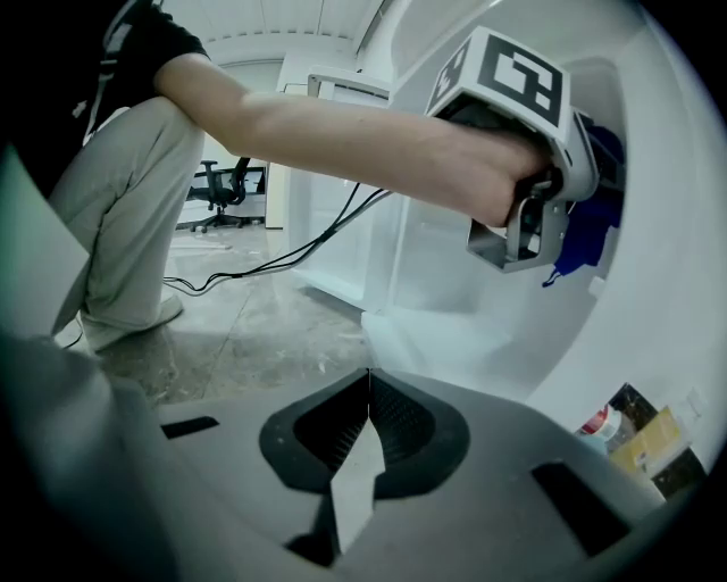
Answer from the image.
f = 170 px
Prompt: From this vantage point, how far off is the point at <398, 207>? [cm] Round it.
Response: 24

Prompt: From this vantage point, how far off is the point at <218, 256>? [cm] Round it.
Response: 69

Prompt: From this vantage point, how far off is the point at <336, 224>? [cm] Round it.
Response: 35

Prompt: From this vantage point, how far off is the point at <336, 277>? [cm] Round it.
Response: 39

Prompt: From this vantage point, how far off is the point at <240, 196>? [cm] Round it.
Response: 172

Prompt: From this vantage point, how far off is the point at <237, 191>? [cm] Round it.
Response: 165

